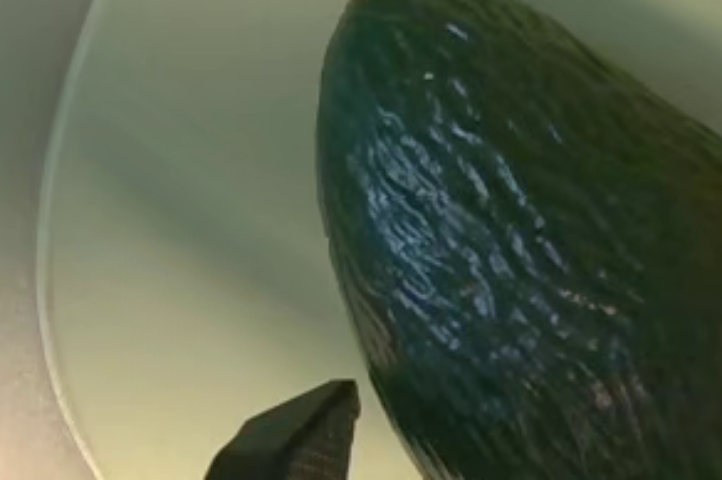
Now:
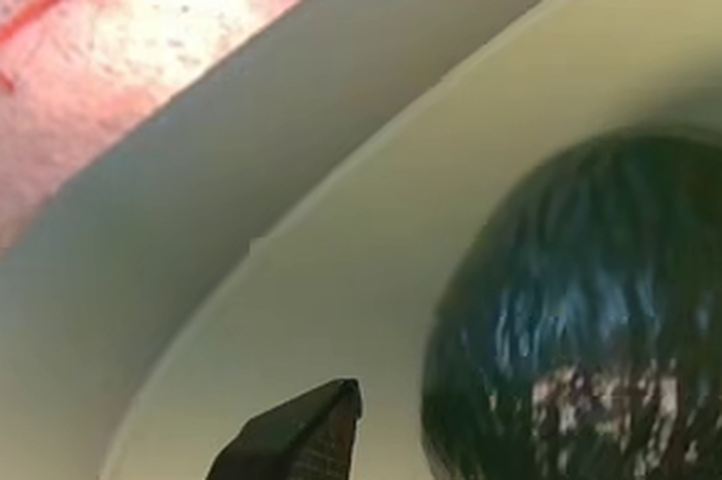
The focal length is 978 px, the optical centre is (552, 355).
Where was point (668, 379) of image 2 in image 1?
moved
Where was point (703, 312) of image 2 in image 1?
moved
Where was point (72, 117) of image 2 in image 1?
hidden
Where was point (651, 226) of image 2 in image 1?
moved
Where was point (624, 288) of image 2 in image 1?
moved
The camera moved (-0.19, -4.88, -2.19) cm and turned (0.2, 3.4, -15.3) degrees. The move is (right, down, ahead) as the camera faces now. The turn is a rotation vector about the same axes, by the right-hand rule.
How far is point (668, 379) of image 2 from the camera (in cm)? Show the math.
Match in image 1: it moved, so can't triangulate
Estimated depth ≈ 9.8 cm
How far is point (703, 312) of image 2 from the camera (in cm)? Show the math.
Match in image 1: it moved, so can't triangulate
Estimated depth ≈ 9.7 cm
